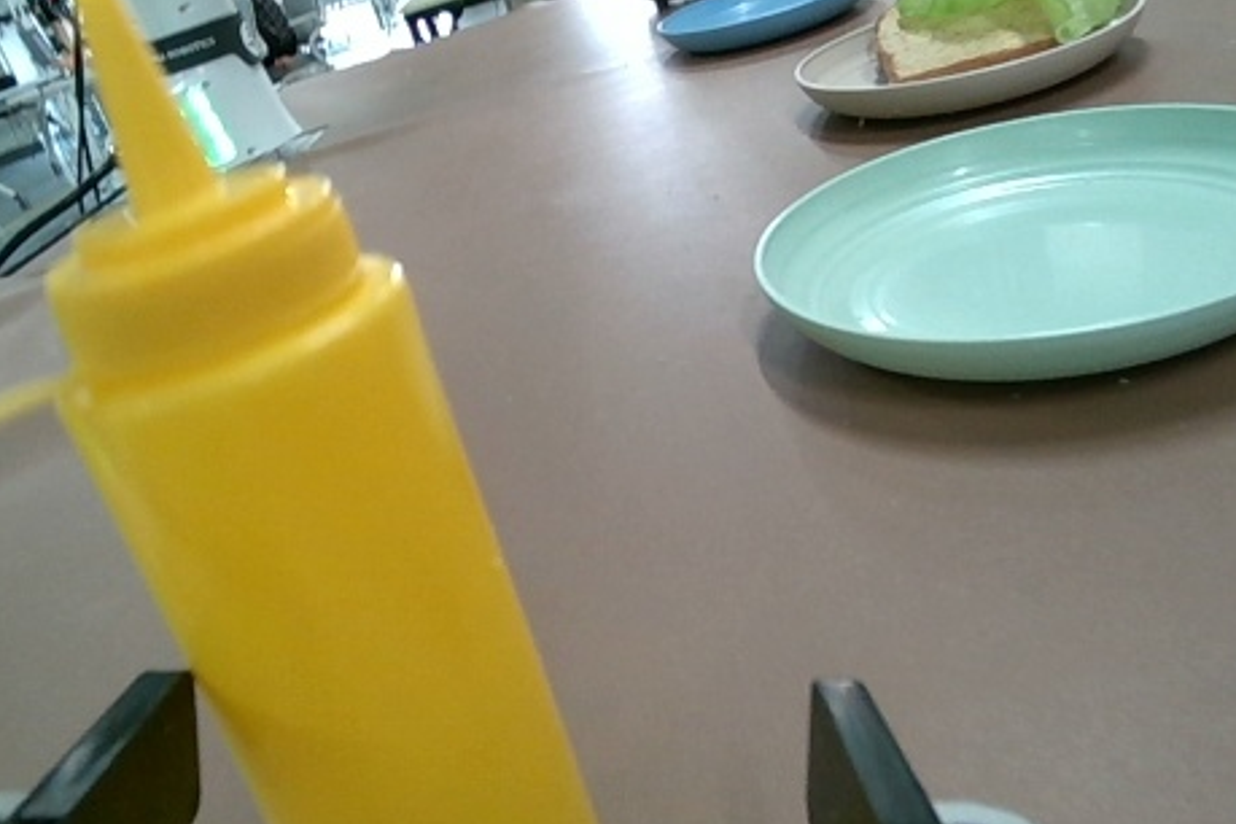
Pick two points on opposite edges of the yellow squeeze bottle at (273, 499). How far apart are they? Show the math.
Actual span ≈ 4.2 cm
Endpoints: (132, 549), (457, 434)
Apparent span = √((457 − 132)² + (549 − 434)²) = 345 px
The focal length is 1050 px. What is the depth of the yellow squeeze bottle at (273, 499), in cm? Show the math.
Depth = focal length × actual span ÷ apparent span = 1050 × 4.2 ÷ 345 = 12.8 cm
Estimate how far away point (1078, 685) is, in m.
0.213
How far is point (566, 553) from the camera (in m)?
0.309
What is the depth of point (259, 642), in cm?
12.6
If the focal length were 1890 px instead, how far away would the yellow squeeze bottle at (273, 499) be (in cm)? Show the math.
Depth = focal length × actual span ÷ apparent span = 1890 × 4.2 ÷ 345 = 23.0 cm
